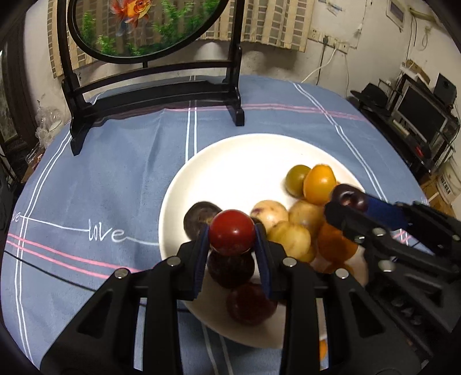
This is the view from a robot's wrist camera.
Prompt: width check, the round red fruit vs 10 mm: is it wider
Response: yes

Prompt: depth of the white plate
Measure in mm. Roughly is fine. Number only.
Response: 227

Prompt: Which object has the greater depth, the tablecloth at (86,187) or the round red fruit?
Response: tablecloth

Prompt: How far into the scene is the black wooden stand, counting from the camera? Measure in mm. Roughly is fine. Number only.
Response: 297

